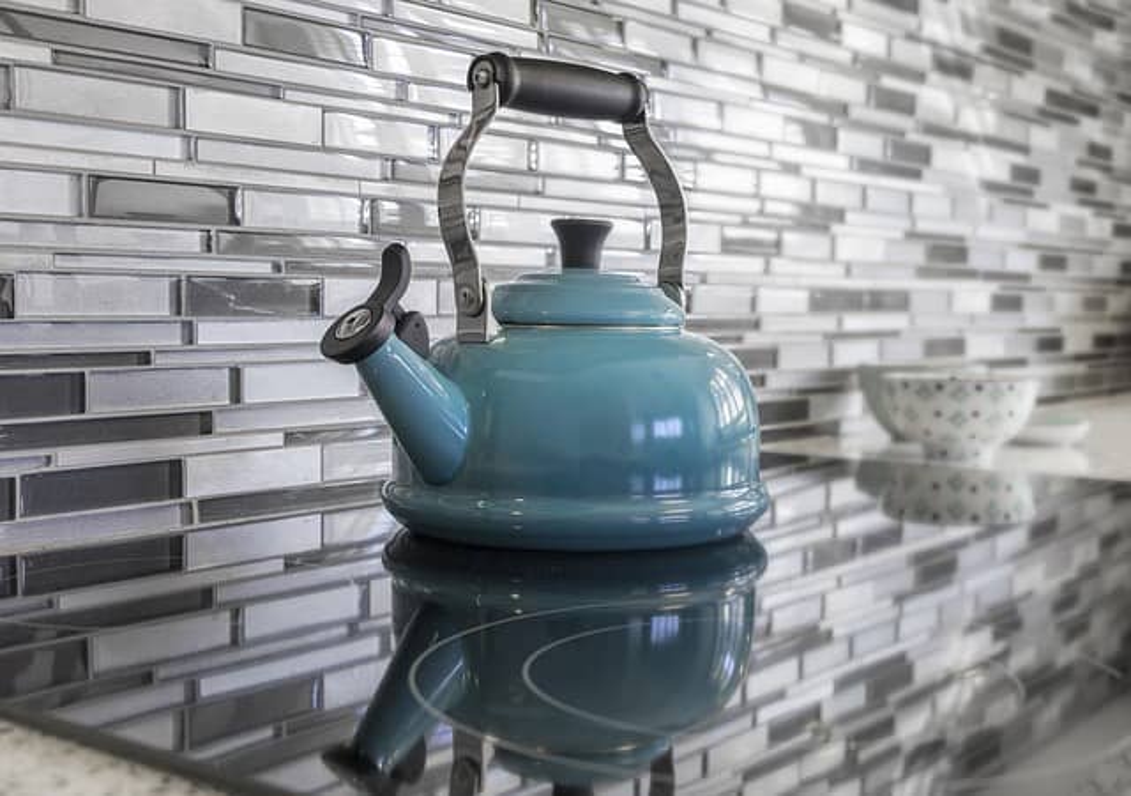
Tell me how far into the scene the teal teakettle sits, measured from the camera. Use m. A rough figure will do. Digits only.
1.10

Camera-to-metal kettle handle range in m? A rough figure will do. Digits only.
1.15

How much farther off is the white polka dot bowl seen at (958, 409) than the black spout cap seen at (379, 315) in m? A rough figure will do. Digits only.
0.60

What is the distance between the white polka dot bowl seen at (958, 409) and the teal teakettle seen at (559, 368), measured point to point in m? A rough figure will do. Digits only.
0.65

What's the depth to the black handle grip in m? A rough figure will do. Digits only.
1.14

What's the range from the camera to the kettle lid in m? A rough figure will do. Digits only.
1.15

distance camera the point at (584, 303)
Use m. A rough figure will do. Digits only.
1.14

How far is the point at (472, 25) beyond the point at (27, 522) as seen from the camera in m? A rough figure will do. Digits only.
0.26

